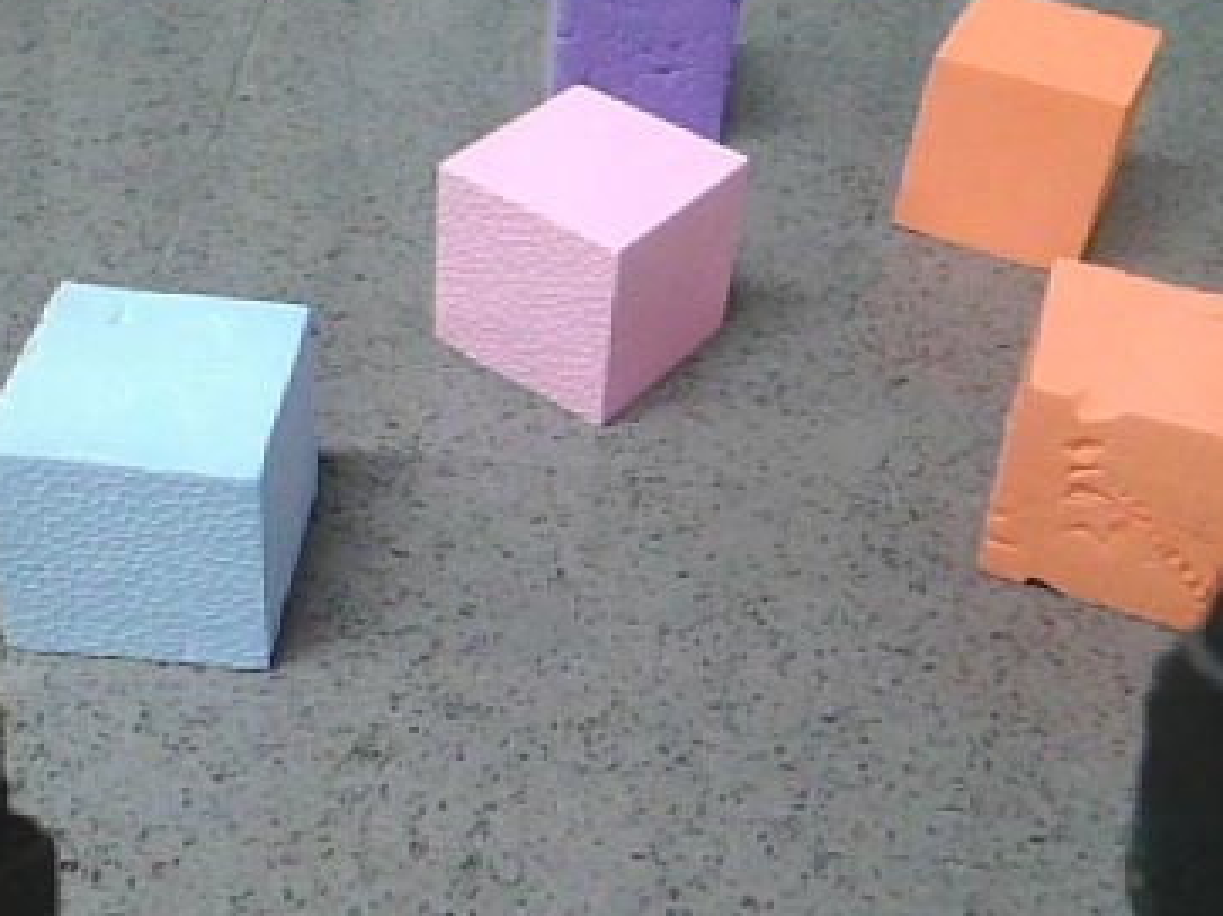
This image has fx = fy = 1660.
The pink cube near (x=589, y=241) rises 59 mm from the tabletop.
